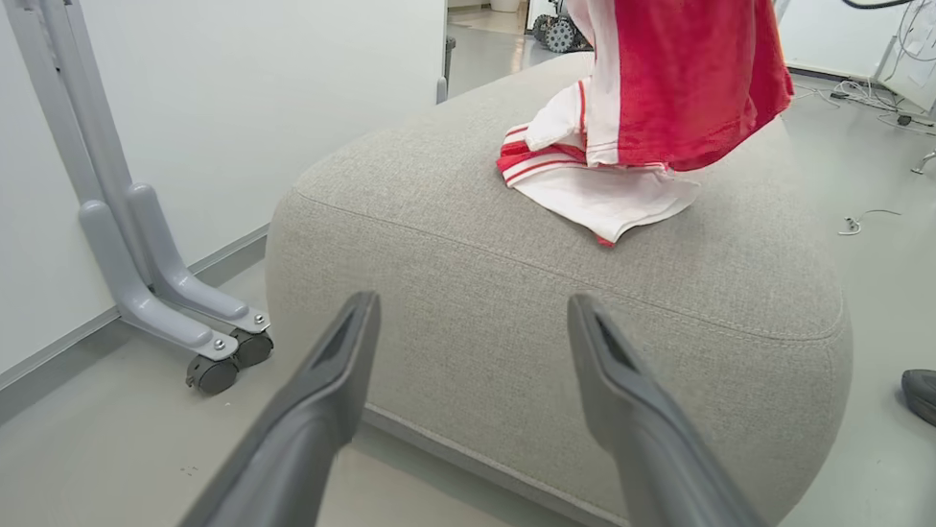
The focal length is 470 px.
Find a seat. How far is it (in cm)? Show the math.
Position in the image: (517, 279)
Endpoints: (286, 190), (850, 379)
Apparent size = √((850 − 286)² + (379 − 190)²) = 595 px
Physical size ≈ 51.0 cm
Depth = focal length × physical size ÷ apparent size = 470 × 51.0 ÷ 595 = 40.3 cm
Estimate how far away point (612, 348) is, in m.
0.090
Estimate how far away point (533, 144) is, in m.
0.420
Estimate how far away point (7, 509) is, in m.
0.492
